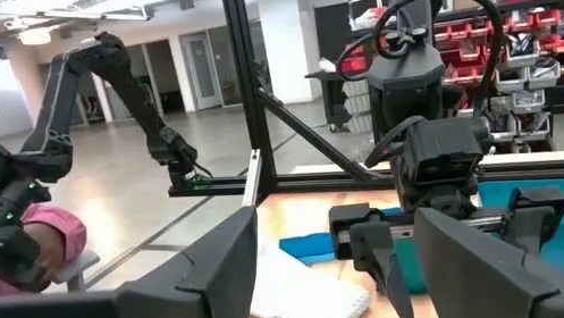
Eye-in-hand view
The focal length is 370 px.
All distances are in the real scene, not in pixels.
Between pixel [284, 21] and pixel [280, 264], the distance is 5.30 m.
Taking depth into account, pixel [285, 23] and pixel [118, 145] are 2.99 m apart.
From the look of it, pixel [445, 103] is 0.36 m from the camera.
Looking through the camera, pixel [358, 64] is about 2.78 m away.
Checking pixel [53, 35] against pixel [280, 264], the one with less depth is pixel [280, 264].
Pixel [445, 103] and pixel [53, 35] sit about 6.17 m from each other.
